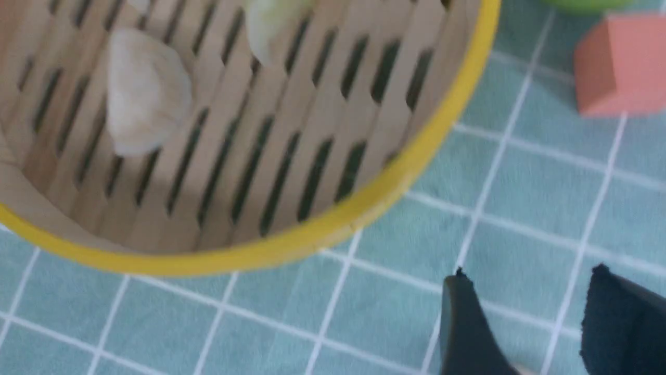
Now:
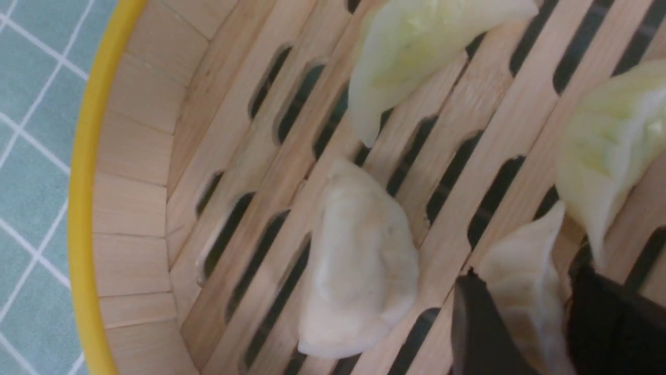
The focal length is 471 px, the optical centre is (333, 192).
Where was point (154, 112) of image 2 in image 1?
out of view
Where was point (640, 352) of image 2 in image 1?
on the gripper
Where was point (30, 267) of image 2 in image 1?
out of view
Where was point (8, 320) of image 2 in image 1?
out of view
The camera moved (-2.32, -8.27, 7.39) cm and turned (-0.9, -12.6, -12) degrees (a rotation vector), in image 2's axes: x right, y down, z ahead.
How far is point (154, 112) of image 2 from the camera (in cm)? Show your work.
Match in image 1: out of view, so can't triangulate
Depth ~ 16.2 cm
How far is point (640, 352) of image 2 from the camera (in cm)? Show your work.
Match in image 1: it moves with the camera, so can't triangulate
Depth ~ 9.3 cm
